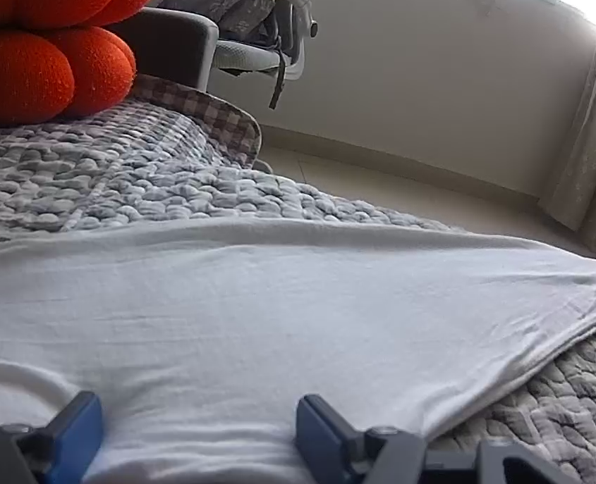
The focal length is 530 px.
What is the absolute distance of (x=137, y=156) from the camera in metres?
0.399

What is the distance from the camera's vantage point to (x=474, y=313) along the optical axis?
0.279 meters

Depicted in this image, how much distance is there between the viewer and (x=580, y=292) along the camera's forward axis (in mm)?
376

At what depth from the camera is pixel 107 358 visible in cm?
16.9

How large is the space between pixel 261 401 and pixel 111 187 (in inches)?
9.02

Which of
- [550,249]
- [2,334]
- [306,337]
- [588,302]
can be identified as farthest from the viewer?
[550,249]

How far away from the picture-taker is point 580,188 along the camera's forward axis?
2.212 metres

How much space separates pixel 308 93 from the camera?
2.267 m

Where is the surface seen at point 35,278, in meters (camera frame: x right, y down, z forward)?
(-0.113, 0.015, 0.208)

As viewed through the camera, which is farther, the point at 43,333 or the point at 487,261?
the point at 487,261

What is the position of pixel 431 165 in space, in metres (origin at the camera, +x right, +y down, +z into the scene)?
(0.631, -0.360, 2.410)

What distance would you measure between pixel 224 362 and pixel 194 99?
64.5cm

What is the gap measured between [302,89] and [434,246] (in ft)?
6.620

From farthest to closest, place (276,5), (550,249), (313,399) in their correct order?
(276,5), (550,249), (313,399)

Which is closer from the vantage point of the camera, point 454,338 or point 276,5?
point 454,338

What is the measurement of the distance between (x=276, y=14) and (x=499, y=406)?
1.565m

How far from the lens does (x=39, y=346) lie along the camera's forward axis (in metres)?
0.169

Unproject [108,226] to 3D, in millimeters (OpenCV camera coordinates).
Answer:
(-104, -9, 280)

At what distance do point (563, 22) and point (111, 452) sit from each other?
271.2 centimetres

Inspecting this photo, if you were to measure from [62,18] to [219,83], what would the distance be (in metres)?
1.729

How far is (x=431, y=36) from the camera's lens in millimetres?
2193

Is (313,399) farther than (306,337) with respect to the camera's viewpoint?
No

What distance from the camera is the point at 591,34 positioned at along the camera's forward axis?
219.7 cm
